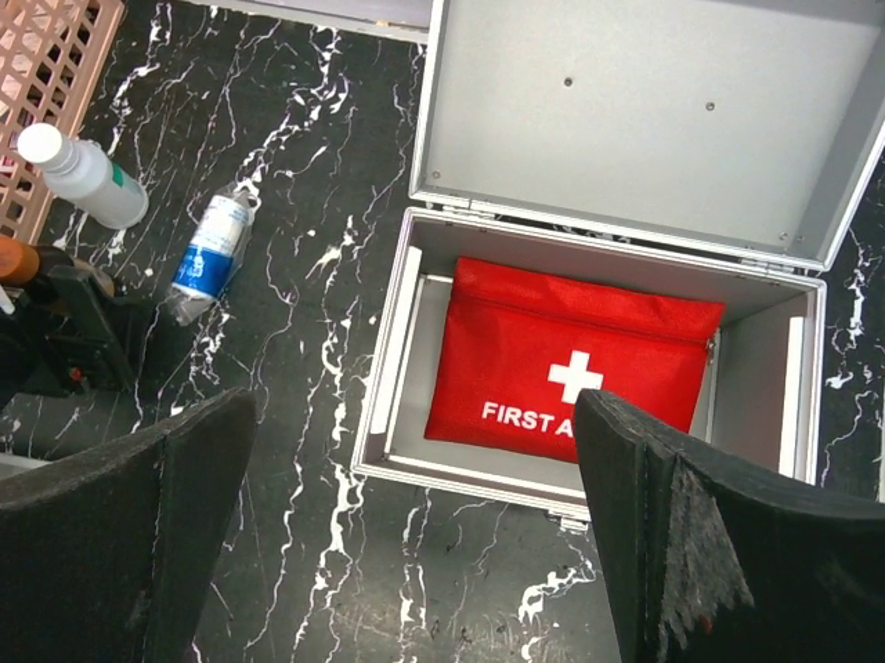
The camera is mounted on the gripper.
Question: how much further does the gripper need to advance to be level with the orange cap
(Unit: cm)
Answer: 17.6 centimetres

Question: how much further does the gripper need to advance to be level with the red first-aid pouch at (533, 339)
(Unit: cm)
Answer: 15.7 centimetres

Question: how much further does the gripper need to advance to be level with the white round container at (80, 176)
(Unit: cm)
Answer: 25.1 centimetres

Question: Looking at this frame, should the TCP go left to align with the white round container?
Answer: yep

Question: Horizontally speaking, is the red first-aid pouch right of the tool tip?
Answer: yep

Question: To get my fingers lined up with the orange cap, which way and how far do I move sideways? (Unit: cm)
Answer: left 25.8 centimetres

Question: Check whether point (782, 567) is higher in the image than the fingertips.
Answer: nope

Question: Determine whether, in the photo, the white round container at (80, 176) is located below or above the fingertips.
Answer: above

